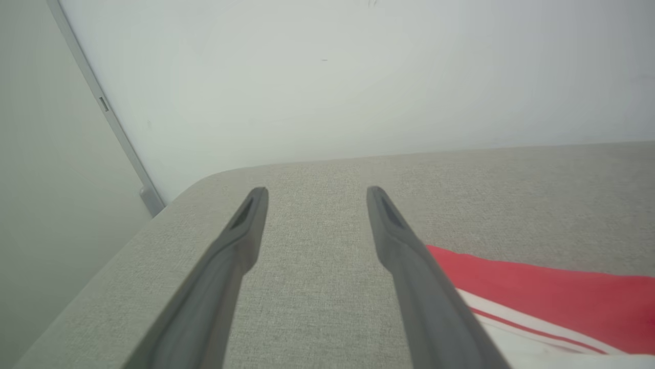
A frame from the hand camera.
**Question:** Estimate the camera's range to the point at column 424, row 161. Answer in cm. Return JSON.
**Answer:** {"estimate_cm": 41.1}

**Question:** How far is the point at column 436, row 78 to the point at column 556, row 188 (cm)? Return JSON.
**Answer:** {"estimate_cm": 32.4}

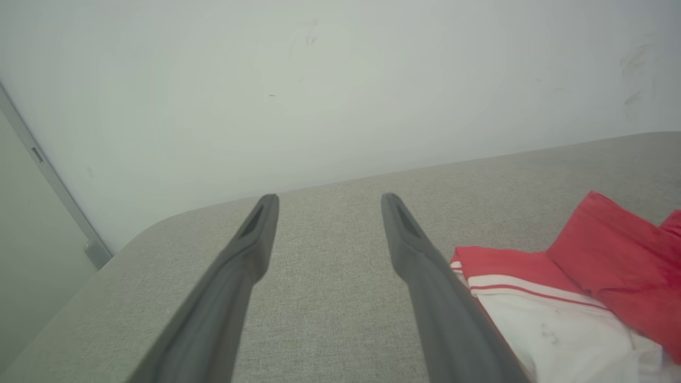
**Question:** Estimate the camera's range to the point at column 100, row 244. Answer in cm. Return JSON.
**Answer:** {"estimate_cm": 73.9}

**Question:** How far is the point at column 112, row 353 to the point at column 109, row 350 (cm)? Return JSON.
**Answer:** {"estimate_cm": 0.8}

